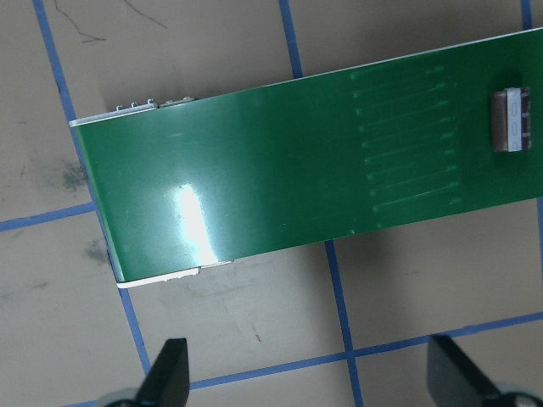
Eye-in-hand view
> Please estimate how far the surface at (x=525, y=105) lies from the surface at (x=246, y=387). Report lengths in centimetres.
42cm
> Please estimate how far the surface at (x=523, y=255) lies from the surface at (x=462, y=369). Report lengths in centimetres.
41cm
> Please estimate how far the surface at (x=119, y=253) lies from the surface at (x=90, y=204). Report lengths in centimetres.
9cm
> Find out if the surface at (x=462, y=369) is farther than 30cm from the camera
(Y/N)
N
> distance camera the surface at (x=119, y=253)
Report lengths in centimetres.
37cm
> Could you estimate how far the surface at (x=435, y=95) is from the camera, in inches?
14in
